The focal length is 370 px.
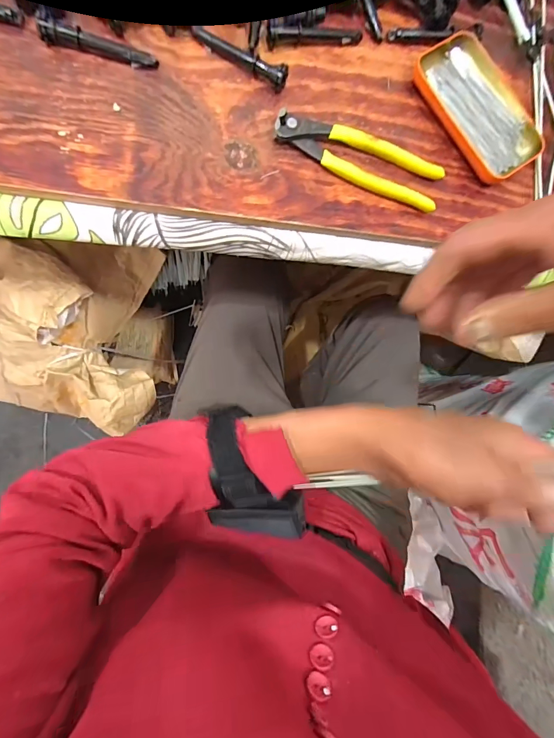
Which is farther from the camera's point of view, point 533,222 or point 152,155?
point 152,155

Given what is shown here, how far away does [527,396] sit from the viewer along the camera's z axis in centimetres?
64.4

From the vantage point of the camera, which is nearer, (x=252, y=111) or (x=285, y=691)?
(x=285, y=691)

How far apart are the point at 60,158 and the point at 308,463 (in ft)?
1.072

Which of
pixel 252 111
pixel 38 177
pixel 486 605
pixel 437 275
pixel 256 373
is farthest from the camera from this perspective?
pixel 486 605

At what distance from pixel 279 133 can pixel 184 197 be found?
10.4cm

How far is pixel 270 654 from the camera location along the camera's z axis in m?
0.174

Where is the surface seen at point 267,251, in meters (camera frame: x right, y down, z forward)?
(-0.009, -0.117, 0.366)

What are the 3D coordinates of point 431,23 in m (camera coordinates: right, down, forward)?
(0.157, -0.352, 0.373)

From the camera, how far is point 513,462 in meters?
0.218

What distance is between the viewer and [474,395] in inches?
28.33

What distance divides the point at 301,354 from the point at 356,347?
0.805 ft

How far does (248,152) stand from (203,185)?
0.055 meters

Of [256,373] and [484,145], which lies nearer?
[484,145]

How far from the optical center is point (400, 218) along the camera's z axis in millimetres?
360

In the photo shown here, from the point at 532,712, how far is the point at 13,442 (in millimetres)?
1552

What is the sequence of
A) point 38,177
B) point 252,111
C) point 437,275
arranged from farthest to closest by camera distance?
point 252,111
point 38,177
point 437,275

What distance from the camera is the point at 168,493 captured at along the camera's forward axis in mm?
231

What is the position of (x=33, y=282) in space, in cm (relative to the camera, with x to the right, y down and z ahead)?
(-34.0, -12.1, 51.4)

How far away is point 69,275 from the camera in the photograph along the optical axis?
0.533 metres

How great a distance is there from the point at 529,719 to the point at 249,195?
145.2cm

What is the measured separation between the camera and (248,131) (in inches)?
13.53

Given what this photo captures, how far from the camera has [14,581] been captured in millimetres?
181
